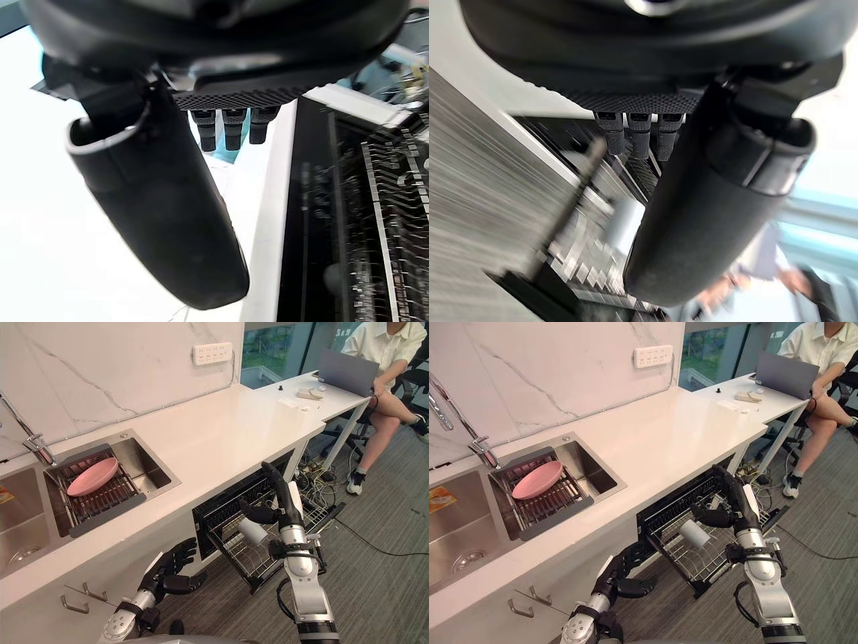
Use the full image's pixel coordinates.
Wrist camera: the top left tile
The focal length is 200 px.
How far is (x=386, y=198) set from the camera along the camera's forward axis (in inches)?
15.45

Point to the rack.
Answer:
(382, 202)

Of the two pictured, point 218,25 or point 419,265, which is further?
point 419,265

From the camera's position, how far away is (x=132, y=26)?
0.136 ft

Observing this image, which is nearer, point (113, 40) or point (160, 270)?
point (113, 40)

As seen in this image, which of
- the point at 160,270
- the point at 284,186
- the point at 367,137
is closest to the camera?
the point at 160,270

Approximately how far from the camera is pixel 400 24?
48 millimetres

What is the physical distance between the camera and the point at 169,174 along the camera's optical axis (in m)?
0.055

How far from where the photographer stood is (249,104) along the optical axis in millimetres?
87

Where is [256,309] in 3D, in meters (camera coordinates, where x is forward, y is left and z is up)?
(0.213, -0.041, -0.154)

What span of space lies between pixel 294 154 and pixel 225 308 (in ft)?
0.844

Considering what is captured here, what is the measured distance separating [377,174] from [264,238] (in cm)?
32.8

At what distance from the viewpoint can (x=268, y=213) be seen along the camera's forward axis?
0.280 m

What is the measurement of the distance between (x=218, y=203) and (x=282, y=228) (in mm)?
234

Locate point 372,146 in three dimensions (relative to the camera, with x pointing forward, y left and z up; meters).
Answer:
(0.465, -0.356, 0.037)

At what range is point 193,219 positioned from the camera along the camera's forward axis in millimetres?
62

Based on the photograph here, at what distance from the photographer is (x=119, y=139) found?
4.8 cm

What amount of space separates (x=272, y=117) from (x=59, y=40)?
0.360 ft
